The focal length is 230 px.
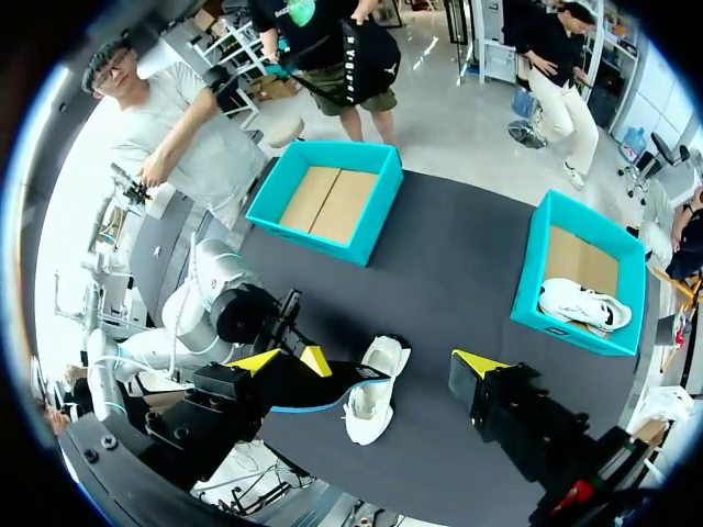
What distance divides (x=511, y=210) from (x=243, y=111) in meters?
4.17

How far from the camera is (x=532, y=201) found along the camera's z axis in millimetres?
1285

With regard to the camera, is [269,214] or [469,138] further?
[469,138]

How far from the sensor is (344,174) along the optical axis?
71.5 centimetres

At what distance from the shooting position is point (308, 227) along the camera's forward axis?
69.6 centimetres

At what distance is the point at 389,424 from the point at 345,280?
0.40 m

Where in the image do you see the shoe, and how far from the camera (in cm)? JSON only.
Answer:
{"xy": [368, 401], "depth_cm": 42.4}

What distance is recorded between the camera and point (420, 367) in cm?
50.7

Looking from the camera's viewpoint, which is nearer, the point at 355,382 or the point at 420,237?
the point at 355,382

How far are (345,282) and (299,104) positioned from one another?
2897 millimetres

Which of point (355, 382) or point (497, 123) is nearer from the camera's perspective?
point (355, 382)

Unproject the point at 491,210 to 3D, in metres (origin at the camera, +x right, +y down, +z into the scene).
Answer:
(0.336, -0.165, 0.554)

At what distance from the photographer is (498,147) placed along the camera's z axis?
1.46 m

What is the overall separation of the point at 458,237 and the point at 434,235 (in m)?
0.06

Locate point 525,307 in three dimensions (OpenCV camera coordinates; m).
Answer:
(0.318, 0.076, 0.386)

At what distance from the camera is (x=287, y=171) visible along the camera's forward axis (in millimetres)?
683

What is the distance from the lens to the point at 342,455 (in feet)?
1.59

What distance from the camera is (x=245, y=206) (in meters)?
0.83
